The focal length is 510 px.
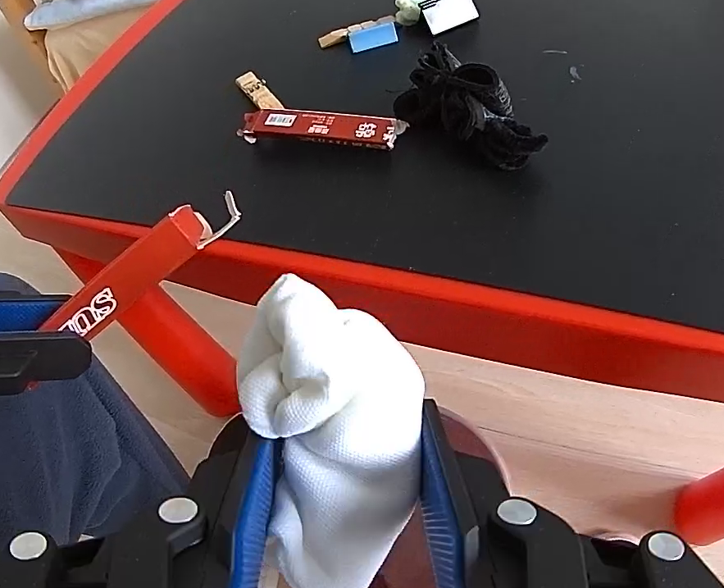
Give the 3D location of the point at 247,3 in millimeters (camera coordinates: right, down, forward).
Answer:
(-102, -263, 395)

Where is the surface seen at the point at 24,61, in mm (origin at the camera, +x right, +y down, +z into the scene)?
(-1049, -730, 1197)

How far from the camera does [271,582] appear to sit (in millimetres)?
544

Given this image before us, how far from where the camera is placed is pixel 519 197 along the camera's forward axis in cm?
21.6

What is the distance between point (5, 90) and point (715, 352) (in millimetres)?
1709

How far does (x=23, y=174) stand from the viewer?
0.334m

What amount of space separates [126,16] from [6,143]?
0.825 metres

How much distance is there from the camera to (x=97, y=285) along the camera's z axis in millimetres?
148

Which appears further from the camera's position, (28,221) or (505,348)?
(28,221)

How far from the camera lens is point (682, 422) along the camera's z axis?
22.03 inches

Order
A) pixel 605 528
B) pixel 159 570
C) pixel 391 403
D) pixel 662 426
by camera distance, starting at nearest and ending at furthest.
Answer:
pixel 159 570 < pixel 391 403 < pixel 605 528 < pixel 662 426

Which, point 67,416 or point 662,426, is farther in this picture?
point 662,426

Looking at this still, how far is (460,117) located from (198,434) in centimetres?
62.1

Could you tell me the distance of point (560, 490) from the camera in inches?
21.94

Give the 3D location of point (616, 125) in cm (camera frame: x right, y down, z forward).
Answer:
(13.3, -8.7, 22.9)

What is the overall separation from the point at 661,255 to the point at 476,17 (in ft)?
0.709

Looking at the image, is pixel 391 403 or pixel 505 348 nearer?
pixel 391 403

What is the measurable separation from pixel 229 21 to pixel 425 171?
27.0cm

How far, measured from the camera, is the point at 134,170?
0.289 metres

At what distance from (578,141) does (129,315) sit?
0.443m

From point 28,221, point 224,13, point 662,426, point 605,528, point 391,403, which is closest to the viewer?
point 391,403

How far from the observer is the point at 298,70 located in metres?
0.309

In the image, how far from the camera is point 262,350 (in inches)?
4.08
